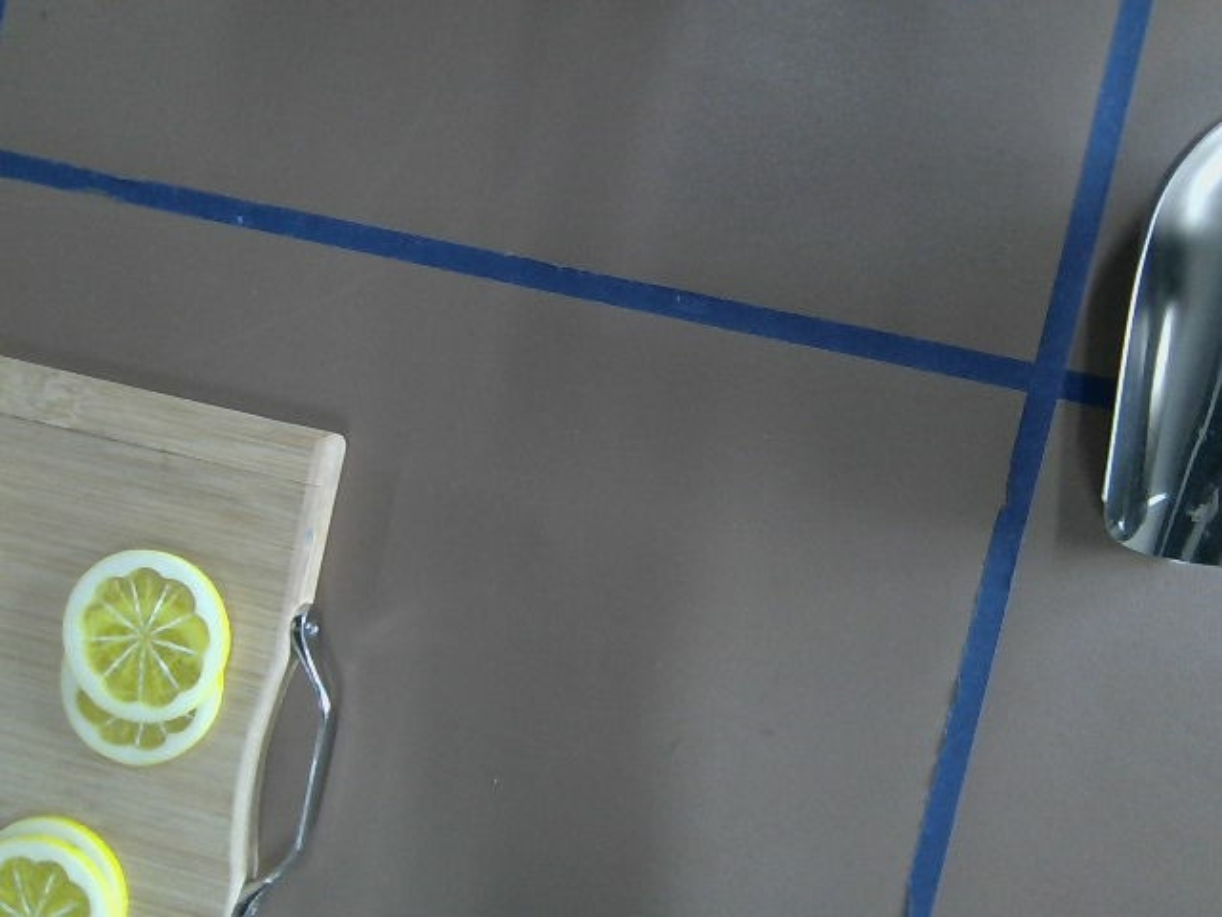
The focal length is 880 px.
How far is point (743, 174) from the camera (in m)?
0.306
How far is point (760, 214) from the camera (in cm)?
30.6
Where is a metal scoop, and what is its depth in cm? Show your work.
Location: (1165, 457)
Edge pixels: (1162, 190), (1162, 556)
Size in the image = 556 - 190 = 366 px
Actual size: about 11.6 cm
Depth = focal length * actual size / size in the image = 880 * 11.6 / 366 = 27.9 cm
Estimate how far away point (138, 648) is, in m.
0.304
